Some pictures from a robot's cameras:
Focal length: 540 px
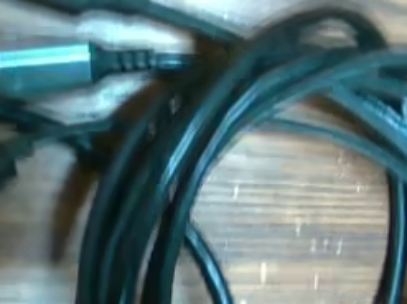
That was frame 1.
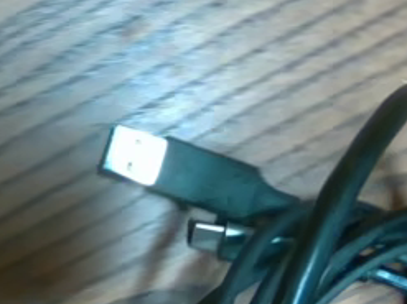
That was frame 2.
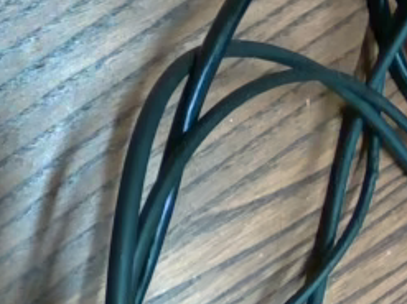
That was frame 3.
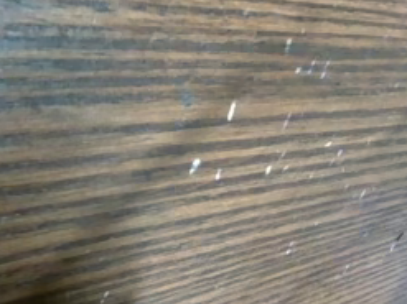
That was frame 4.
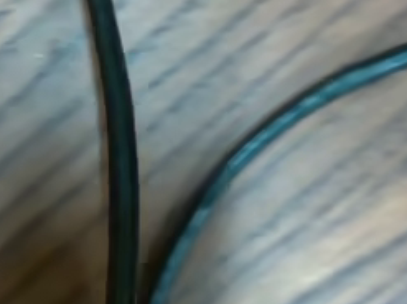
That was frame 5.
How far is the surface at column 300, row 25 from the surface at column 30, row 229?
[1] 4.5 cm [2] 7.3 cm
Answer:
[2] 7.3 cm
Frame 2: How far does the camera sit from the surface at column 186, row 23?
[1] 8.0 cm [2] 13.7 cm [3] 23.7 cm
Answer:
[2] 13.7 cm
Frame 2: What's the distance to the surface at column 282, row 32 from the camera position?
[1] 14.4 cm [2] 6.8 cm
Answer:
[1] 14.4 cm
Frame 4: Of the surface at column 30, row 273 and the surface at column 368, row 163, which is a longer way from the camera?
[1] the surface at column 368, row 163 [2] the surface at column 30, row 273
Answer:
[1] the surface at column 368, row 163
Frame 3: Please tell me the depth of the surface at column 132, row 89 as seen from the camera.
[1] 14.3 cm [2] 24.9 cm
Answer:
[1] 14.3 cm
